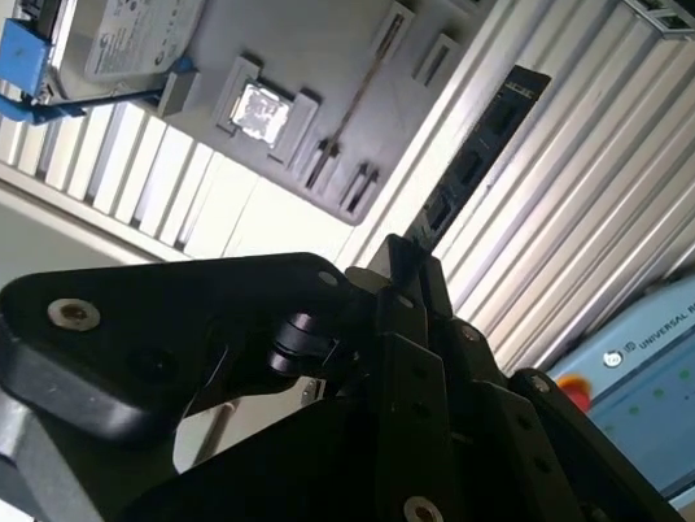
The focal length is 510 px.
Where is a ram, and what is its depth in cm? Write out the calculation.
Position in the image: (481, 148)
Edge pixels: (417, 239), (533, 71)
Span in pixels = √((533 - 417)² + (239 - 71)²) = 204 px
Actual span ≈ 5.6 cm
Depth = focal length × actual span / span in pixels = 510 × 5.6 / 204 = 14.0 cm
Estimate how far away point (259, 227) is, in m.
0.430
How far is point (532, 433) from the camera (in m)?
0.087
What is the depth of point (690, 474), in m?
0.505
